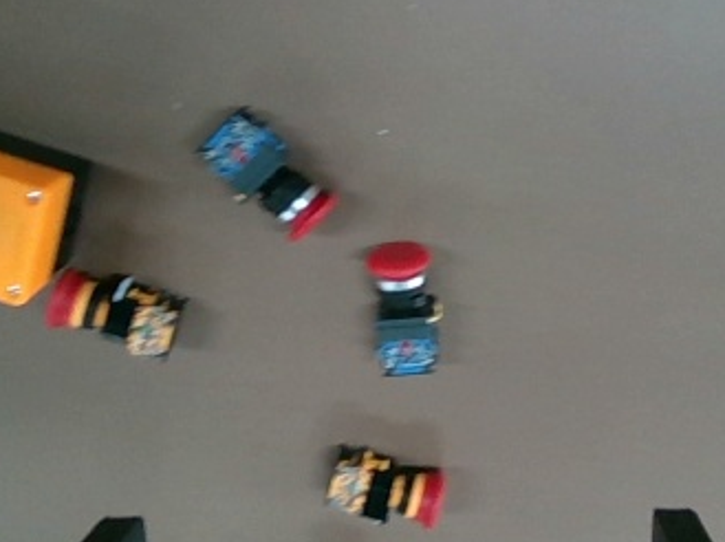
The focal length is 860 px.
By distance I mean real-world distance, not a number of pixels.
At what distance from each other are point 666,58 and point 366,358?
10.38 inches

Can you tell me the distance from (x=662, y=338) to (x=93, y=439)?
0.382m

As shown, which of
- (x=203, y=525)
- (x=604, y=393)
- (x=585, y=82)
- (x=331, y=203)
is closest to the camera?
(x=585, y=82)

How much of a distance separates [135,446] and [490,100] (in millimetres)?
330

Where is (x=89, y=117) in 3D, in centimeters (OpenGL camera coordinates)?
(-15.9, 9.1, -51.6)

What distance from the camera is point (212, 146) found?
1.630 feet

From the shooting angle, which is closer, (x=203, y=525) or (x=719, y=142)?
(x=719, y=142)

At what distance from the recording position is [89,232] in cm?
54.4

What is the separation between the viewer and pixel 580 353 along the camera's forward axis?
54.8 cm

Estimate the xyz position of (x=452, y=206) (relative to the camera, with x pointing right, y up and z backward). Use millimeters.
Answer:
(56, 40, -517)

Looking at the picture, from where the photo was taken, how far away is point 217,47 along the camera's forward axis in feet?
1.617

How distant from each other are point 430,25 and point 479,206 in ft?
0.368

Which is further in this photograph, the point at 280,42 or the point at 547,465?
the point at 547,465

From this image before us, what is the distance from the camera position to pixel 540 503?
594mm

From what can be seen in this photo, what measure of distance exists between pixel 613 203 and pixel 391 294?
14.6 cm

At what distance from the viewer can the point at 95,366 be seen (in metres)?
0.579

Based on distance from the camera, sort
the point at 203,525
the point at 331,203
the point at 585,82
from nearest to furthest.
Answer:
the point at 585,82 → the point at 331,203 → the point at 203,525

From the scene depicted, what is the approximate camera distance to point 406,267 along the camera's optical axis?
51.1cm

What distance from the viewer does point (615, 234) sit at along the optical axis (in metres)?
0.515

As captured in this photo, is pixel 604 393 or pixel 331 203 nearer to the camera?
pixel 331 203

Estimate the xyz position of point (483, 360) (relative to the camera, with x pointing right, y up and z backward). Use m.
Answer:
(0.080, -0.057, -0.555)

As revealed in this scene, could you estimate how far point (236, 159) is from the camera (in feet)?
1.631

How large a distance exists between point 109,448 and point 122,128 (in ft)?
0.725
